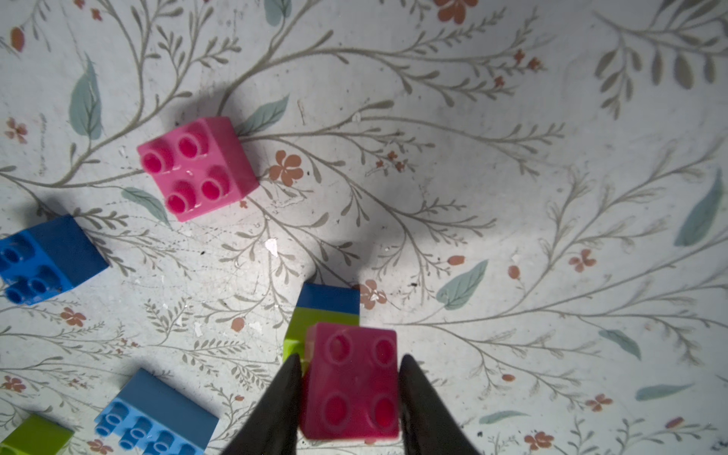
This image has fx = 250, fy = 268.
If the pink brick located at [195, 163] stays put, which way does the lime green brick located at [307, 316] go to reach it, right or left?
Left
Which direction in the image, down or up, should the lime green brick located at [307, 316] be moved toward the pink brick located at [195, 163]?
Up
